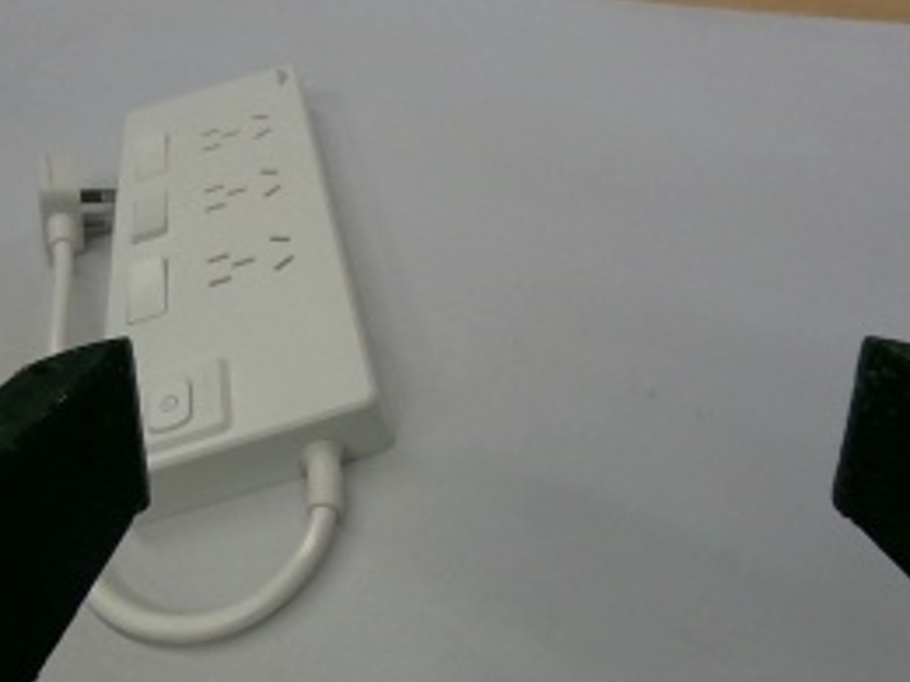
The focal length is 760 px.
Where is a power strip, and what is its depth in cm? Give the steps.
Pixel: (232, 306)
Endpoints: (105, 321), (345, 259)
Size in the image = √((345 − 105)² + (321 − 259)²) = 248 px
Physical size ≈ 8.6 cm
Depth = focal length × physical size ÷ size in the image = 760 × 8.6 ÷ 248 = 26.4 cm
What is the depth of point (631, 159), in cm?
30.9
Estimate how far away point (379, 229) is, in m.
0.308
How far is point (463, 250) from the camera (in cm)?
29.0
